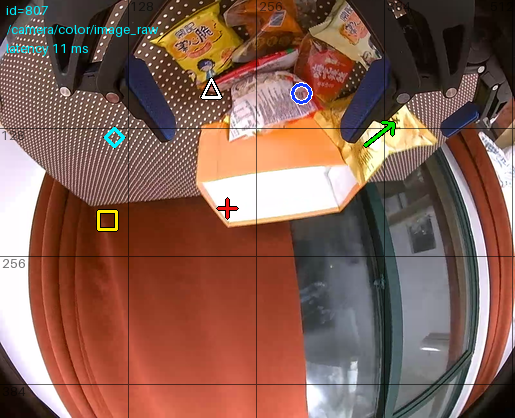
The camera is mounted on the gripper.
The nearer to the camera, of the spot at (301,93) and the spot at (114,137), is the spot at (301,93).
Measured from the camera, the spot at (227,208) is 0.486 meters away.
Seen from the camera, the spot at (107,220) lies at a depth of 0.524 meters.
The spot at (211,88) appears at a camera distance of 0.222 meters.
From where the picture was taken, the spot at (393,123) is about 0.221 meters away.
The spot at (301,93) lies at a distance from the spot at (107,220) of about 0.670 meters.
